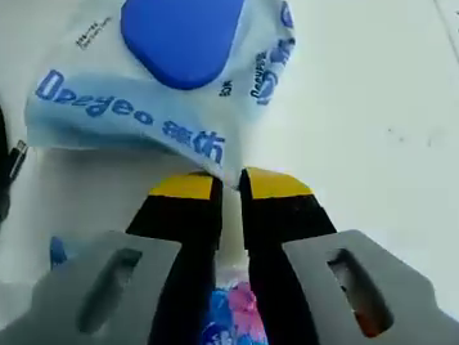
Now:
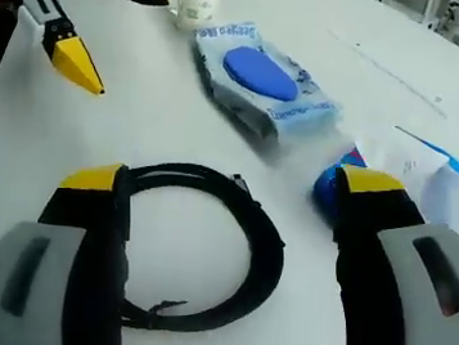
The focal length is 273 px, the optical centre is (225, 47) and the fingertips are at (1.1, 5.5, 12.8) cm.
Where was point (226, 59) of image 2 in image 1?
out of view
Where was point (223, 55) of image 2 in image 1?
out of view
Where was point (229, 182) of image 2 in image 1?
[4, 139]
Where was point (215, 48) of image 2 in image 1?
out of view
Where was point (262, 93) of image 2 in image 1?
[132, 48]
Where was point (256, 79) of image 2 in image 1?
[151, 22]
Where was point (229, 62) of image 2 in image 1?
out of view
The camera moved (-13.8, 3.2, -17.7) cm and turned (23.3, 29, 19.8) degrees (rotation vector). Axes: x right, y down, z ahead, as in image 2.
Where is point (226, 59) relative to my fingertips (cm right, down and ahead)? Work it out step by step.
Match in image 1: out of view, so can't triangulate
Estimated depth ~ 32.2 cm
Right of the camera = (x - centre x) * depth / focal length = (226 - 225) * 32.2 / 273 = 0.1 cm
Down from the camera = (y - centre y) * depth / focal length = (59 - 47) * 32.2 / 273 = 1.4 cm
From the fingertips = (right, down, depth) - fingertips = (0.1, 1.4, 32.2) - (1.1, 5.5, 12.8) = (-1.0, -4.1, 19.4) cm
Is that point where the fingertips would close? no
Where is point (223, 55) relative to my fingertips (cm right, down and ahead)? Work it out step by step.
Match in image 1: out of view, so can't triangulate
Estimated depth ~ 34.1 cm
Right of the camera = (x - centre x) * depth / focal length = (223 - 225) * 34.1 / 273 = -0.2 cm
Down from the camera = (y - centre y) * depth / focal length = (55 - 47) * 34.1 / 273 = 1.0 cm
From the fingertips = (right, down, depth) - fingertips = (-0.2, 1.0, 34.1) - (1.1, 5.5, 12.8) = (-1.3, -4.5, 21.3) cm
Is that point where the fingertips would close? no
